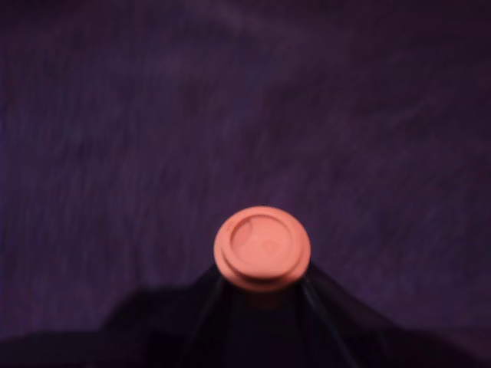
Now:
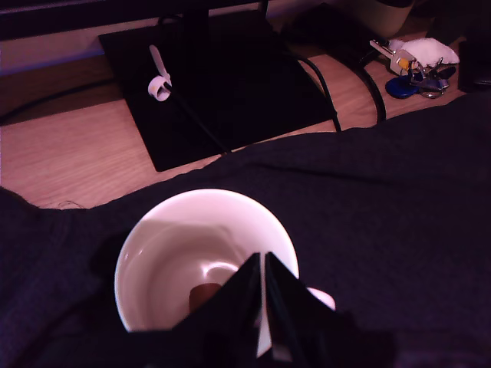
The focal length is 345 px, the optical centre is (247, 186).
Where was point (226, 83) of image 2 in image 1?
out of view
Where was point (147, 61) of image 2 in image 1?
out of view
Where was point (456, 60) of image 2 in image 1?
out of view
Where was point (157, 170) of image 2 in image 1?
out of view
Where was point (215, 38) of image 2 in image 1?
out of view
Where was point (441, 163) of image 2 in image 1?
out of view
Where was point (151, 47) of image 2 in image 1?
out of view
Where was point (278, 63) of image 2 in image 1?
out of view
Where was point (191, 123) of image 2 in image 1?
out of view
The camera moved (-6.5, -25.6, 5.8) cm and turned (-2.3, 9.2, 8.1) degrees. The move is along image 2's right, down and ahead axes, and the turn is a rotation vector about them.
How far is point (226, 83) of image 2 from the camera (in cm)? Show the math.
Same point in image 1: out of view, so can't triangulate
Estimated depth ≈ 33.0 cm
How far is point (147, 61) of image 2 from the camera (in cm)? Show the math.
Same point in image 1: out of view, so can't triangulate
Estimated depth ≈ 33.2 cm
